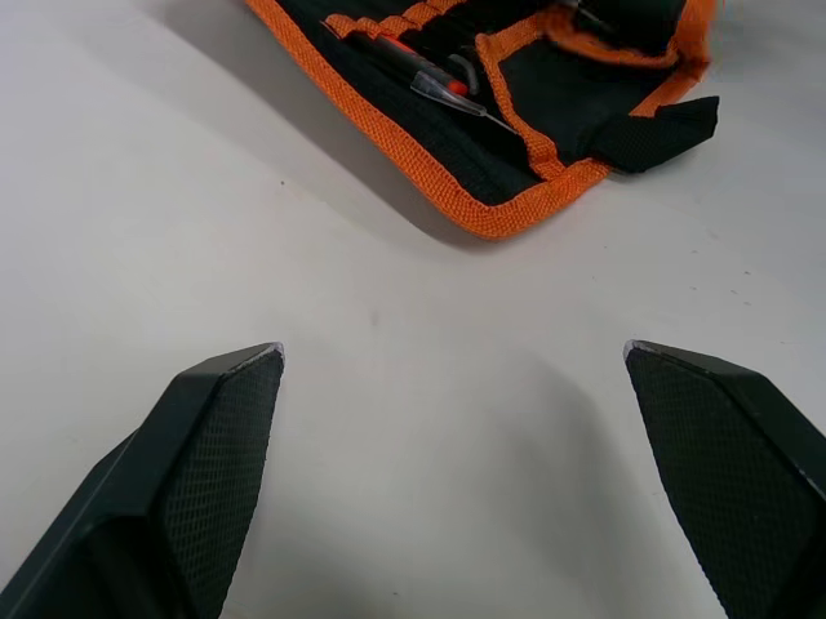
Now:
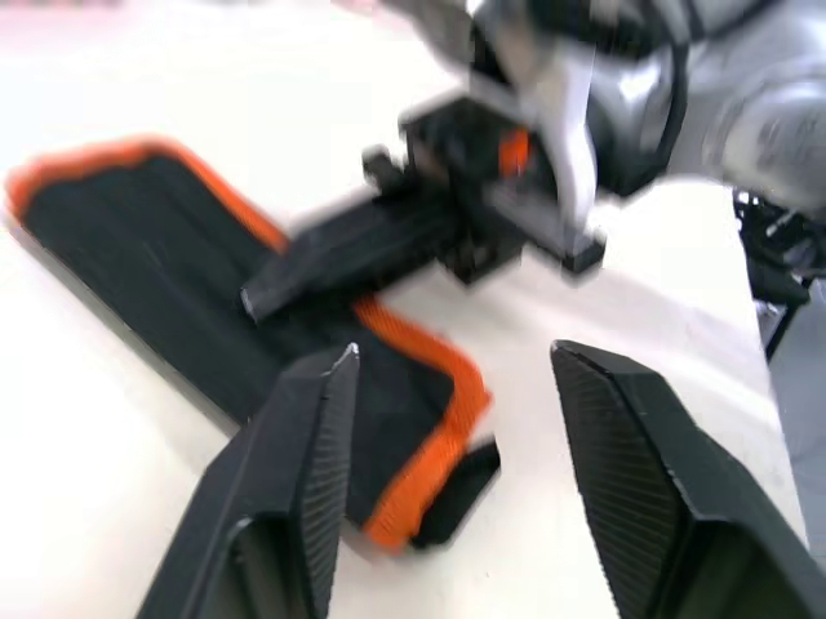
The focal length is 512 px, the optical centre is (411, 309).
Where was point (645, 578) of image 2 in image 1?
on the gripper
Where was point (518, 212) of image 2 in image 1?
out of view
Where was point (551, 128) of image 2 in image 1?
out of view
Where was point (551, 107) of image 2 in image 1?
out of view
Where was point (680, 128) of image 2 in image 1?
out of view
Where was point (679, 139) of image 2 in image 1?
out of view
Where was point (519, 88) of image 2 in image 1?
out of view
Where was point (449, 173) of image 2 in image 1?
out of view
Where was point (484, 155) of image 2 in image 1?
out of view
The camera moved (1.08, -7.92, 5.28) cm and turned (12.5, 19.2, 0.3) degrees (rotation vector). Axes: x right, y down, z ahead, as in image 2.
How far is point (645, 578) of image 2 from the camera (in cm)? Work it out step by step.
In image 1: it moves with the camera, so can't triangulate
Depth ≈ 6.5 cm
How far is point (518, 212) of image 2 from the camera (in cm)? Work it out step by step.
In image 1: out of view, so can't triangulate
Depth ≈ 15.6 cm
